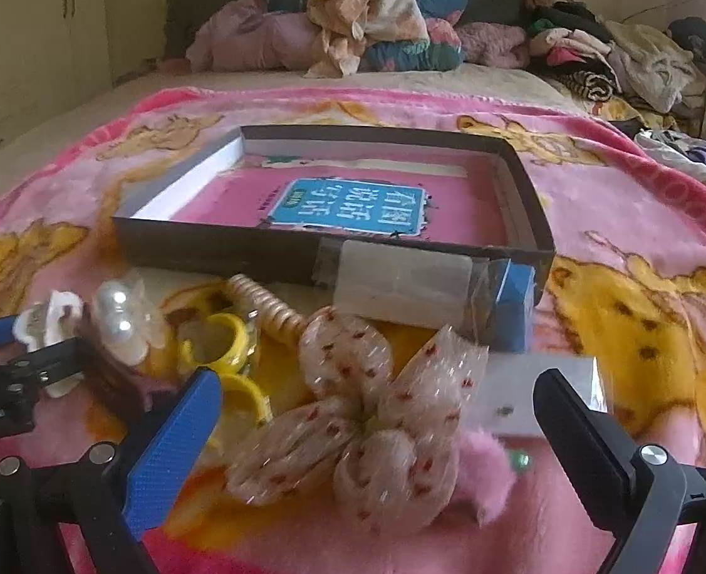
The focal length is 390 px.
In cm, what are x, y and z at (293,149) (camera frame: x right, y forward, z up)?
(-7.0, 41.9, 15.6)

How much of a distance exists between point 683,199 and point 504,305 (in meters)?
0.374

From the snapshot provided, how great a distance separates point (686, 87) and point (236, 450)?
188.1 cm

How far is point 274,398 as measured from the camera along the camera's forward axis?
6.91 inches

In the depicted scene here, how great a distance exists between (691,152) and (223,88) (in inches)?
62.98

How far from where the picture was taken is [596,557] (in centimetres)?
9.9

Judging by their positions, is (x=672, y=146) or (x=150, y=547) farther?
(x=672, y=146)

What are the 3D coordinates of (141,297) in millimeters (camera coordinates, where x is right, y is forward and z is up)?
(-114, 186, -7)

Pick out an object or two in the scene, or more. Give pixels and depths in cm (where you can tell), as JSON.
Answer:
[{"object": "shallow dark box", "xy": [225, 248], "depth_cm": 23.2}, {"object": "spiral tie", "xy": [269, 311]}, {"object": "clear packet", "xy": [406, 286]}, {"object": "white clip", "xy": [47, 321]}, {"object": "blue box", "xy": [510, 311], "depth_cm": 16.0}]

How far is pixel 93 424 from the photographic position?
15.8 cm

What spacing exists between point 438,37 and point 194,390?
128.4 centimetres

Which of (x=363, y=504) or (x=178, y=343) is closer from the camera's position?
(x=363, y=504)

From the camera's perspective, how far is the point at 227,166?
40.1 cm

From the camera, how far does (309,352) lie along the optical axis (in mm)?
174

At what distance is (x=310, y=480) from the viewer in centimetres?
13.4

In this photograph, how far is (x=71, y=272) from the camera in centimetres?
25.2

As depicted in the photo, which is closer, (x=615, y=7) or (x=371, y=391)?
(x=371, y=391)

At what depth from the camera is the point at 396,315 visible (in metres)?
0.204
